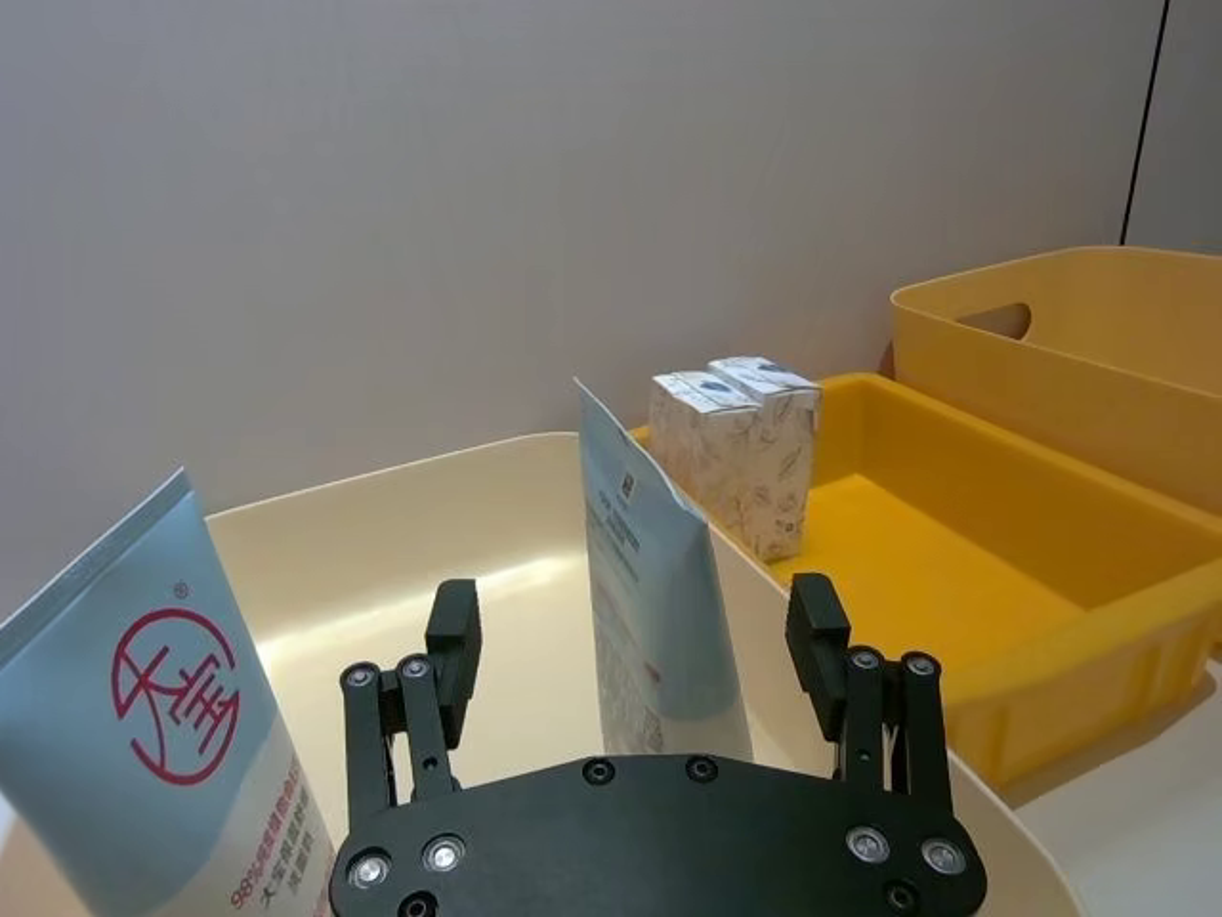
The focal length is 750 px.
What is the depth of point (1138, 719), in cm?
29.4
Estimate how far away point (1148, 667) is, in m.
0.27
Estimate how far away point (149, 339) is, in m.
0.34
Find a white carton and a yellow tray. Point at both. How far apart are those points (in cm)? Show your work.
White carton: pixel (778, 467), depth: about 38.4 cm
Yellow tray: pixel (1058, 583), depth: about 36.3 cm
Gap across the image: about 14.4 cm
Depth gap = 38.4 - 36.3 = 2.1 cm
Total distance = sqrt(gap across the image^2 + depth gap^2) = sqrt(14.4^2 + 2.1^2) = 14.6 cm
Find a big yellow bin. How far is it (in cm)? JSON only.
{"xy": [995, 344], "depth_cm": 37.5}
